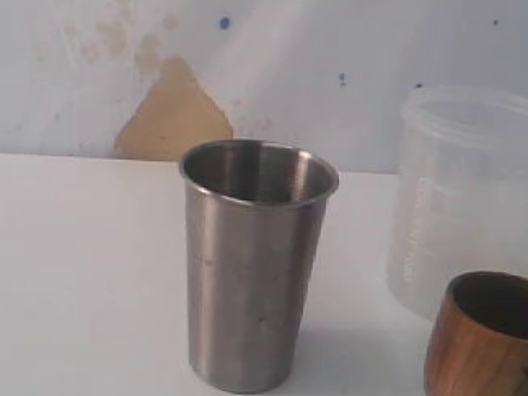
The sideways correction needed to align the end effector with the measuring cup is 6.5 in right.
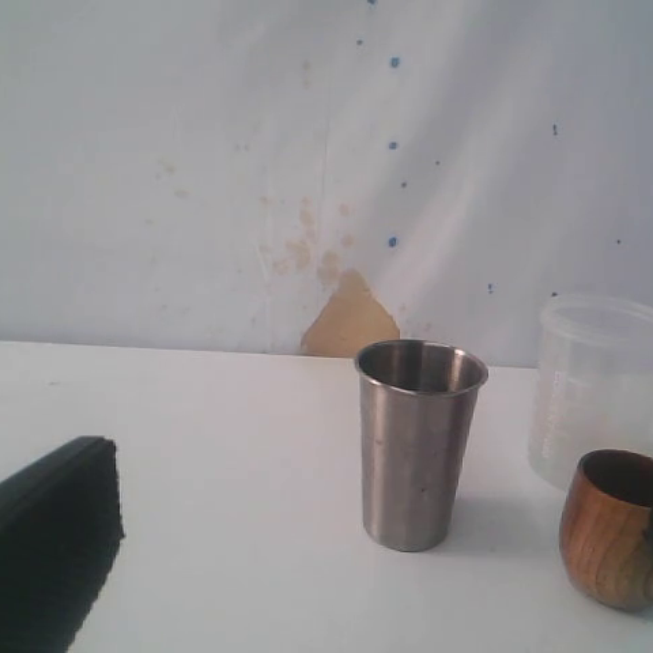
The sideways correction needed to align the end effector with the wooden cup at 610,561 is 5.3 in right.
